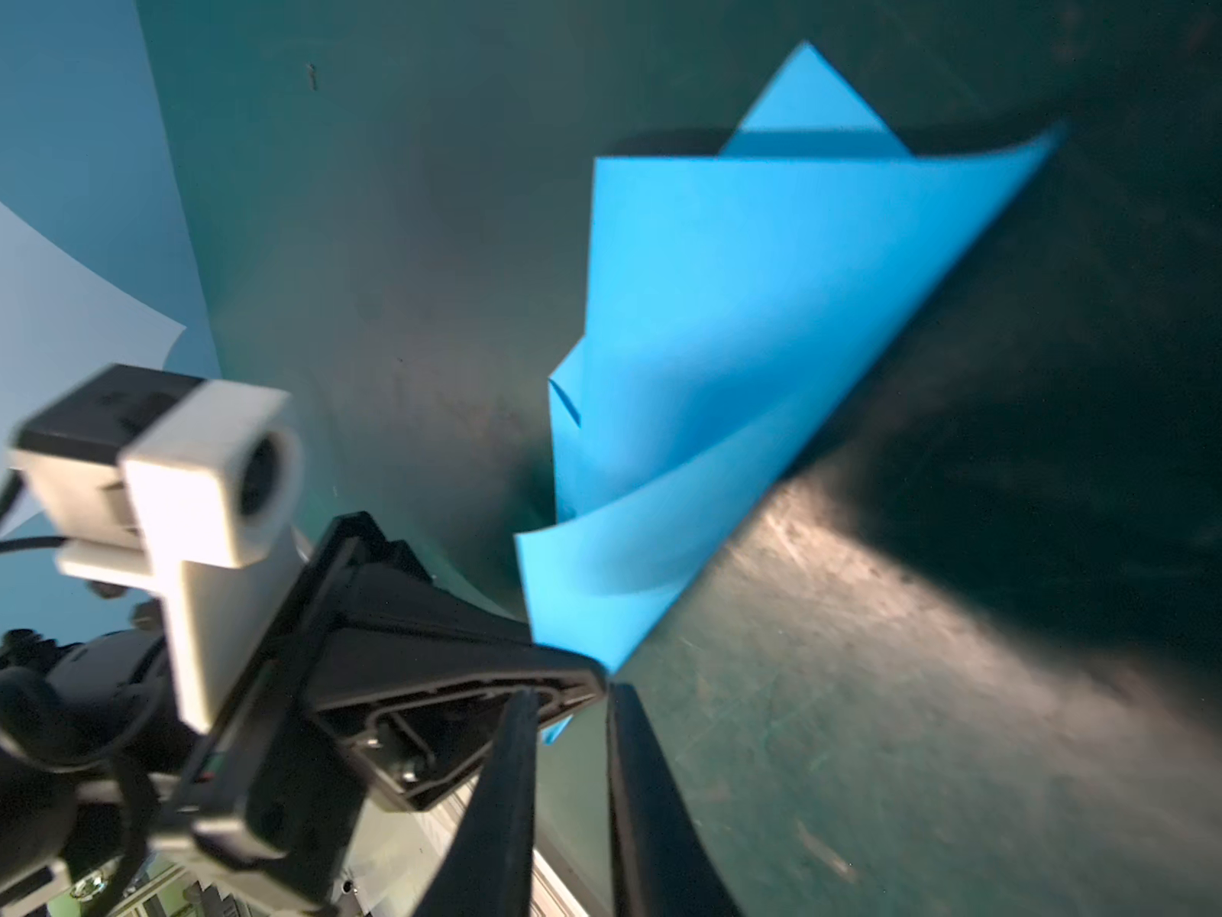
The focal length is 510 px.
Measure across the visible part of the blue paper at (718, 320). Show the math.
Real span ≈ 7.0 cm
Opposite edges: (592, 215), (829, 413)
Apparent span = √((829 − 592)² + (413 − 215)²) = 309 px
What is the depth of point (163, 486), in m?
0.106
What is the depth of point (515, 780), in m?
0.070
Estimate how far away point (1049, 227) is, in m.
0.075
